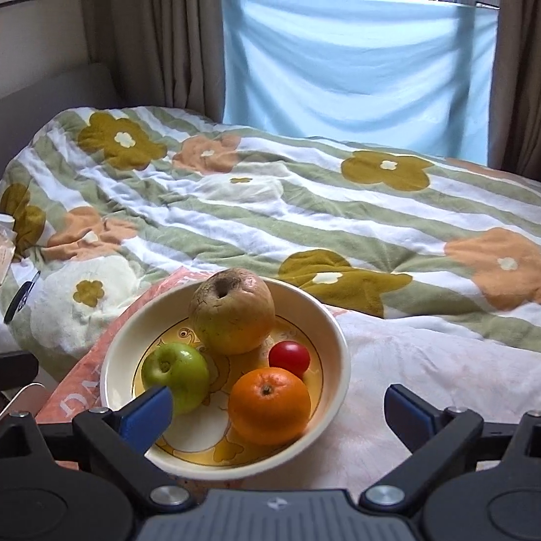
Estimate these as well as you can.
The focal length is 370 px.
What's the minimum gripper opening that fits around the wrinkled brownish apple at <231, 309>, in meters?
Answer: 0.069 m
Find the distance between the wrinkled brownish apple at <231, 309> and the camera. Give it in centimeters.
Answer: 27.9 cm
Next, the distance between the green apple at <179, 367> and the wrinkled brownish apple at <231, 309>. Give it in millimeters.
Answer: 60 mm
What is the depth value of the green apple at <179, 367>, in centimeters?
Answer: 25.4 cm
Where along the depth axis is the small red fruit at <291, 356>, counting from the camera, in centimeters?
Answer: 28.8 cm
